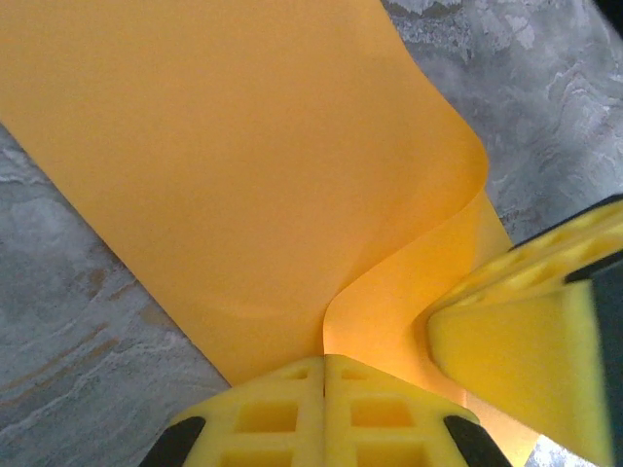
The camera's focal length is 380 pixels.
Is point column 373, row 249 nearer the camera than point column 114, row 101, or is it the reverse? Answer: point column 114, row 101
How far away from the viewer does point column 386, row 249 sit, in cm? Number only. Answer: 10.6
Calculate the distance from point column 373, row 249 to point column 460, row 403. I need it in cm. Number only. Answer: 5.5
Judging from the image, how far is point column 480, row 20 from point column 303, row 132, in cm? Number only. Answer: 8.6
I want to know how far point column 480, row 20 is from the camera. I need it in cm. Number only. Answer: 13.2
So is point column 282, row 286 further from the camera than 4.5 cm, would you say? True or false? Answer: true
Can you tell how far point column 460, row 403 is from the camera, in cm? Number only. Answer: 11.3
